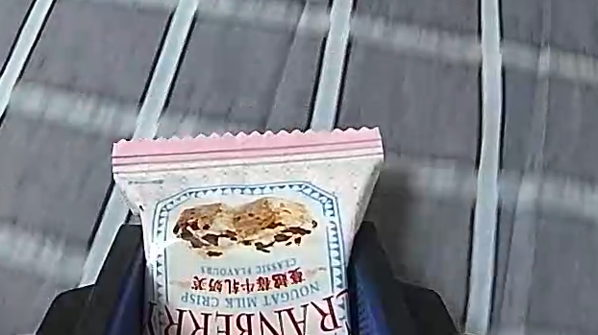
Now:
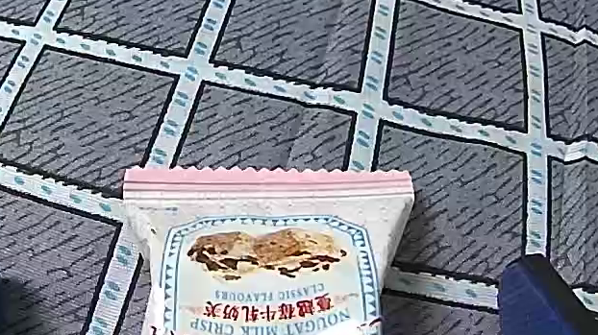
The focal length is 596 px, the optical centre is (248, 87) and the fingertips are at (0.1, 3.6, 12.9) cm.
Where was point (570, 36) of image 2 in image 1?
[533, 63]
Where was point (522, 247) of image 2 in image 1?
[467, 281]
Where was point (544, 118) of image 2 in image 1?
[498, 152]
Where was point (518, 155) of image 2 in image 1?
[467, 194]
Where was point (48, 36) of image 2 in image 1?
[13, 90]
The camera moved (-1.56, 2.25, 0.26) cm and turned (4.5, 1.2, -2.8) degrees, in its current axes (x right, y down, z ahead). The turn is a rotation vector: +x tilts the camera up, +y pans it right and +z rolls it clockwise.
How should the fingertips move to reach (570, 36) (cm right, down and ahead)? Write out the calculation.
In image 1: (533, 63)
Lens distortion: large, but it has little effect on this depth
Without the rotation = (533, 63) rotated by (-4.5, -1.2, 2.8) degrees = (518, 123)
Parallax in y = 123 - 36 = 87 px
Pixels from centre = 123 - 87 = 36 px
Depth = (focal length × move down - pixels from centre × move ahead) / parallax = (596 × 2.25 - 36 × 0.26) / 87 = (1341 - 9.36) / 87 = 1331.64 / 87 = 15.3 cm
Right of the camera ≈ 9.2 cm
Down from the camera ≈ -1.5 cm
Offset = (right, down, depth) - fingertips = (9.2, -1.5, 15.3) - (0.1, 3.6, 12.9) = (9.1, -5.1, 2.4) cm
Between the fingers? no
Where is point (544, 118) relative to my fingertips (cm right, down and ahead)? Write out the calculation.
In image 1: (498, 152)
Lens distortion: large, but it has little effect on this depth
Without the rotation = (498, 152) rotated by (-4.5, -1.2, 2.8) degrees = (482, 211)
Parallax in y = 211 - 118 = 93 px
Pixels from centre = 211 - 87 = 124 px
Depth = (focal length × move down - pixels from centre × move ahead) / parallax = (596 × 2.25 - 124 × 0.26) / 93 = (1341 - 32.24) / 93 = 1308.76 / 93 = 14.1 cm
Right of the camera ≈ 7.7 cm
Down from the camera ≈ 0.8 cm
Offset = (right, down, depth) - fingertips = (7.7, 0.8, 14.1) - (0.1, 3.6, 12.9) = (7.6, -2.8, 1.2) cm
Between the fingers? no
